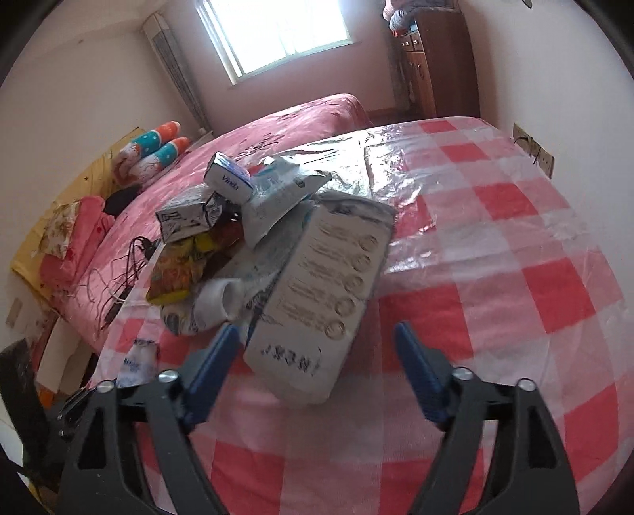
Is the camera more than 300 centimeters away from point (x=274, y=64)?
No.
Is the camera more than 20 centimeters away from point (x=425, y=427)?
No.
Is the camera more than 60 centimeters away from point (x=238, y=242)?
No.
